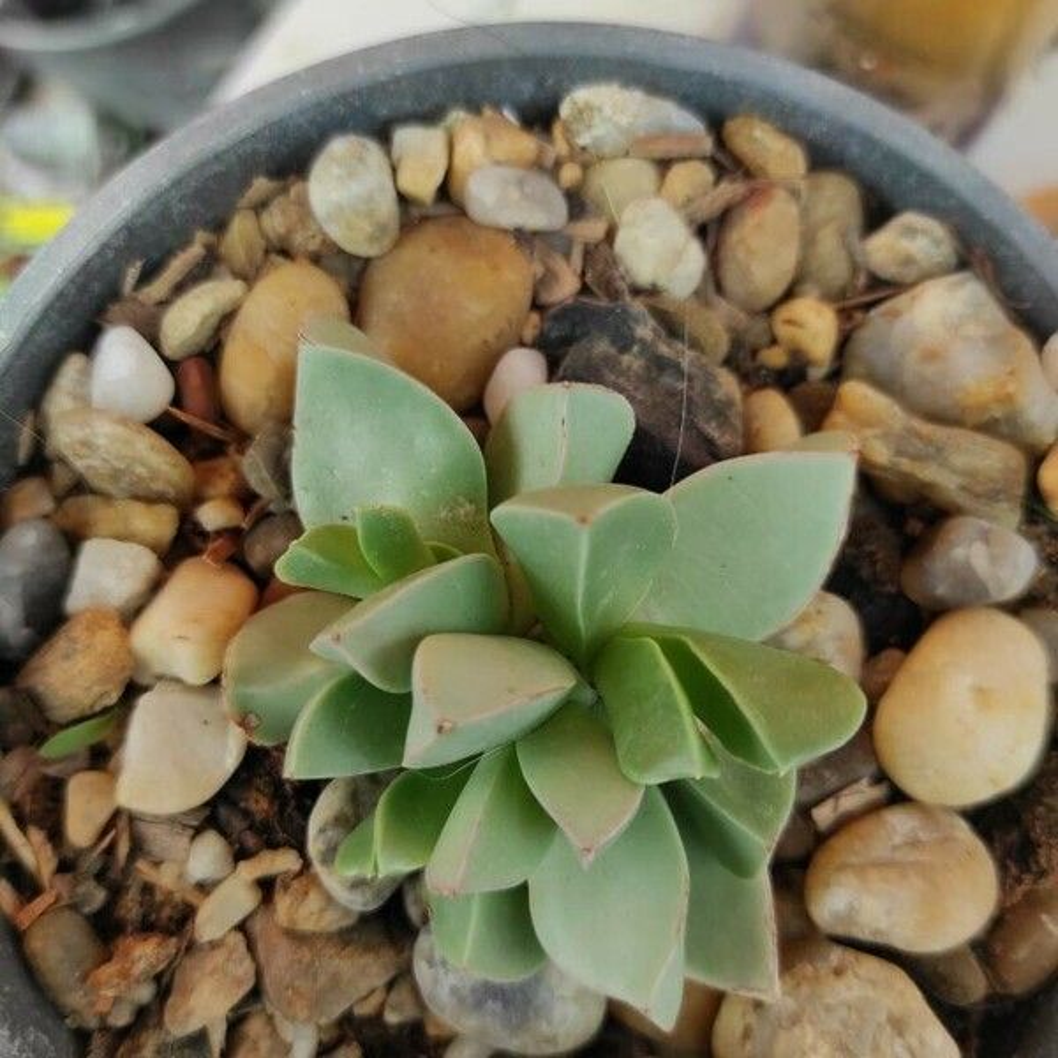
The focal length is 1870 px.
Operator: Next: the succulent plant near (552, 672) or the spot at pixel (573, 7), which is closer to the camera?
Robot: the succulent plant near (552, 672)
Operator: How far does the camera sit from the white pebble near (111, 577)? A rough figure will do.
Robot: ~24 cm
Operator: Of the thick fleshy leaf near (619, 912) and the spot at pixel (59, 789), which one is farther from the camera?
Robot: the spot at pixel (59, 789)
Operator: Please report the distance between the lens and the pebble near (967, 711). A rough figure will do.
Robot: ~23 cm
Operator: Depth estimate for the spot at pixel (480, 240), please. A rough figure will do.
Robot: ~25 cm
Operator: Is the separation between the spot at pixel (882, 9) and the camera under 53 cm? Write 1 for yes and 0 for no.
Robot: 1
